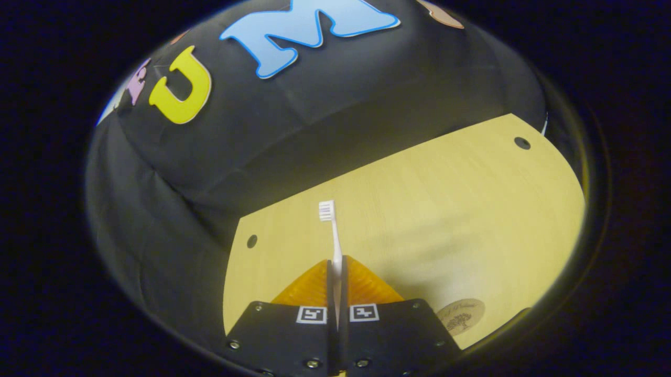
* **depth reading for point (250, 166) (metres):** 0.497
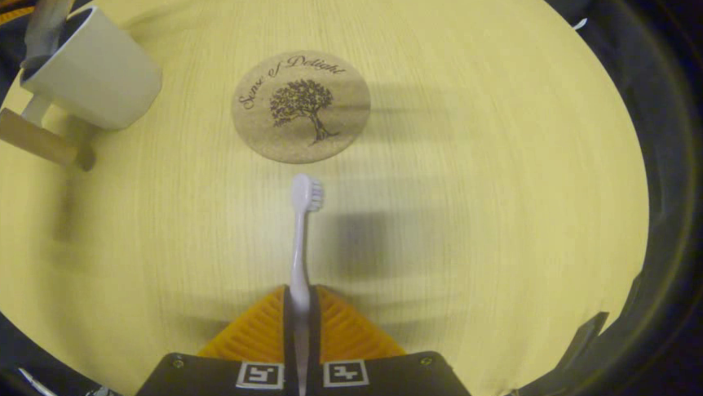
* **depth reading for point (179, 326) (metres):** 0.135
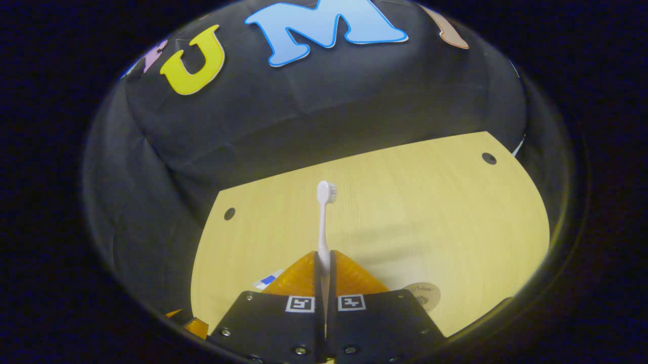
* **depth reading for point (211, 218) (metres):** 0.523
